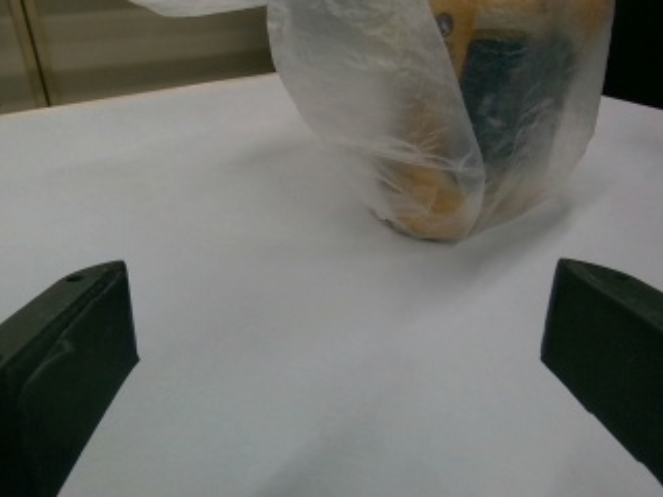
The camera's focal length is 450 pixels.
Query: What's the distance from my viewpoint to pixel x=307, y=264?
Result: Approximately 9.3 inches.
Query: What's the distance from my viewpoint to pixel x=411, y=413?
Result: Approximately 6.7 inches.
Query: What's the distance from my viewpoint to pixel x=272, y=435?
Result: Approximately 6.2 inches.
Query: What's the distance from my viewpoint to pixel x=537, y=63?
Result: Approximately 8.8 inches.
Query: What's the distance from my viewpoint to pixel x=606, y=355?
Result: Approximately 3.1 inches.
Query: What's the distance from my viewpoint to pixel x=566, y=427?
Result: Approximately 6.8 inches.
